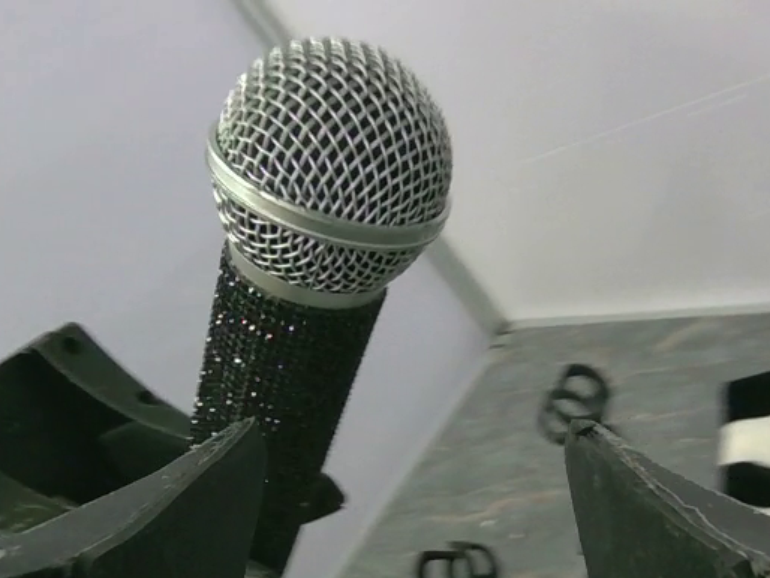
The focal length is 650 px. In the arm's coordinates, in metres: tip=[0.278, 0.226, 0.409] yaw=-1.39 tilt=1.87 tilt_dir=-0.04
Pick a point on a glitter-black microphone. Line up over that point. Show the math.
Glitter-black microphone: pixel (328, 138)
Going straight down, the gripper lands at: (414, 434)
Offset right in the picture ~ 0.024 m (measured in the arm's xy plane; from this camera angle, the point appears left of the landing spot)
Offset up in the picture ~ 0.005 m
Picture right, in the arm's axes = (cos(yaw), sin(yaw)) = (cos(-1.39), sin(-1.39)) = (0.180, -0.984)
Picture up, in the arm's axes = (-sin(yaw), cos(yaw)) = (0.984, 0.180)
Move = offset right * picture right + offset up * picture up = 0.024 * (0.180, -0.984) + 0.005 * (0.984, 0.180) = (0.009, -0.023) m
New position = tip + move = (0.278, 0.226) + (0.009, -0.023) = (0.287, 0.203) m
Distance to move = sqrt(0.009**2 + (-0.023)**2) = 0.025 m
Lined up already (within 0.02 m)? 0.025 >= 0.02, so no
